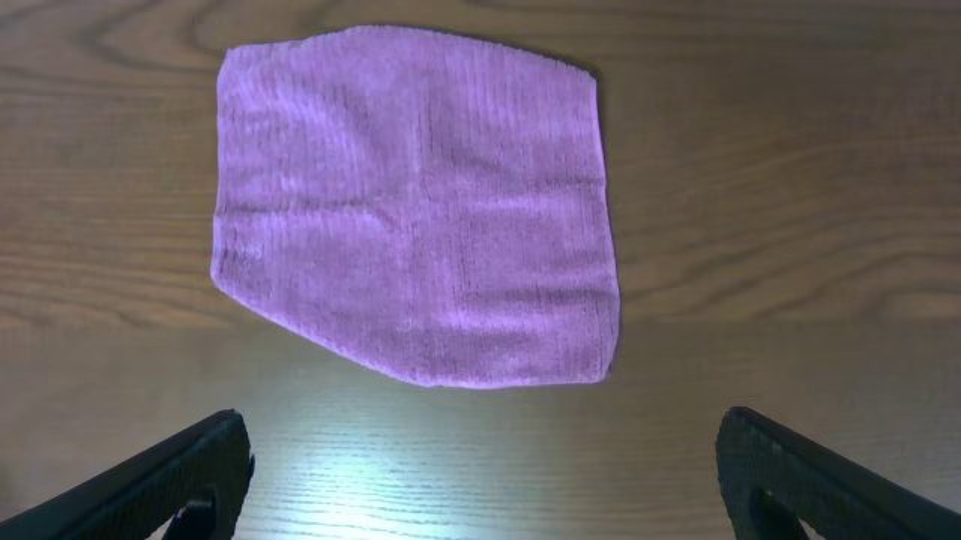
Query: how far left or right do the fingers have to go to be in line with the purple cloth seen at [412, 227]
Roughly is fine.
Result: left by 2 inches
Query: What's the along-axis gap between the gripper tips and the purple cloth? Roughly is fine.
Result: 11 inches
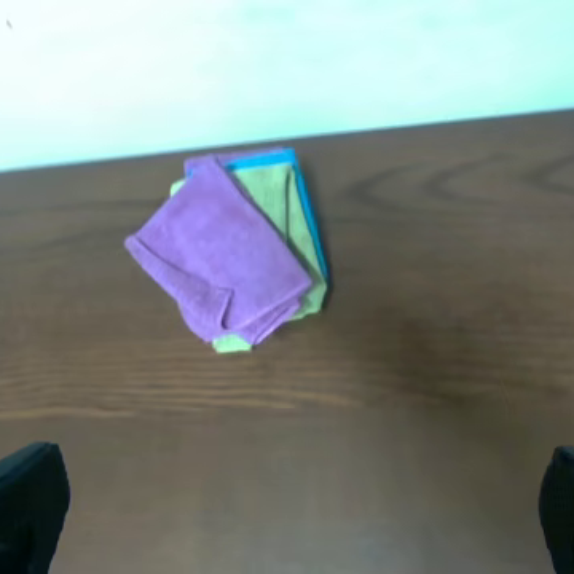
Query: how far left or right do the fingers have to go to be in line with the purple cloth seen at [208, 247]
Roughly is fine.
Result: left by 3 inches
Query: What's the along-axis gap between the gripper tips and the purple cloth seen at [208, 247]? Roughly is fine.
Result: 15 inches
